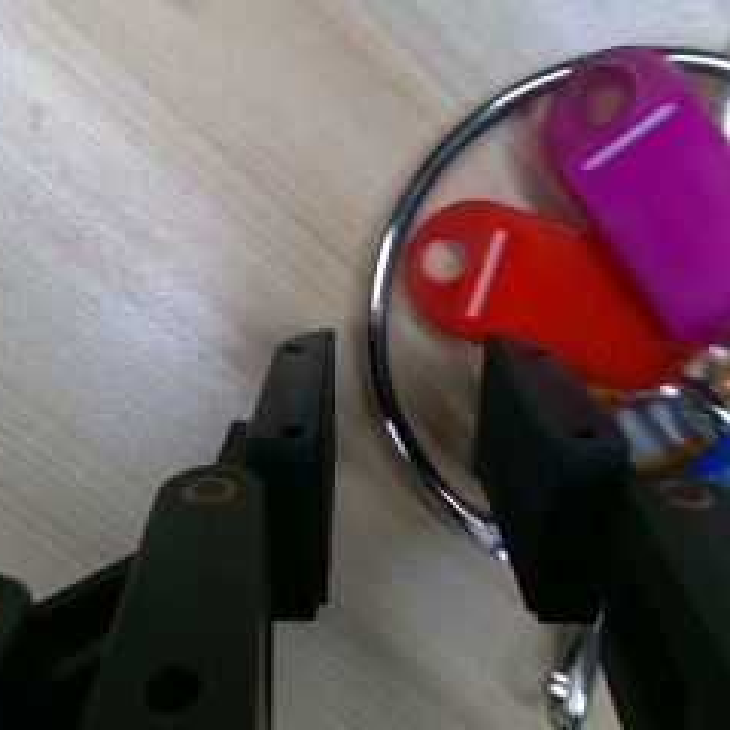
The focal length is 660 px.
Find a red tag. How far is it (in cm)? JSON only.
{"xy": [509, 275], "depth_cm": 10.6}
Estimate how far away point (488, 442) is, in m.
0.092
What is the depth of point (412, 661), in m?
0.131
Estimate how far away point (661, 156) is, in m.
0.096
